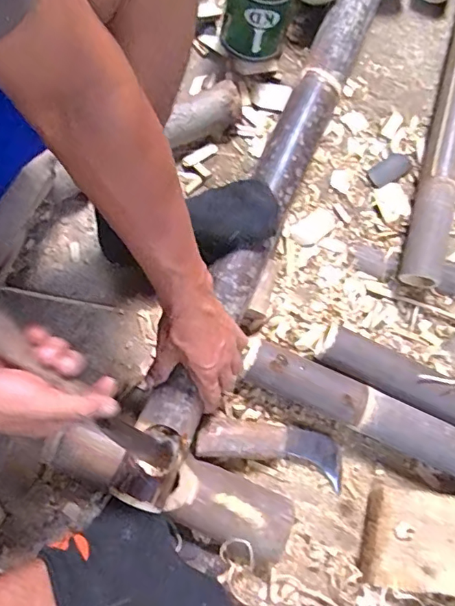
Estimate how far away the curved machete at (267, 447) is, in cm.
62.6
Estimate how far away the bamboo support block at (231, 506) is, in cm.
60.3
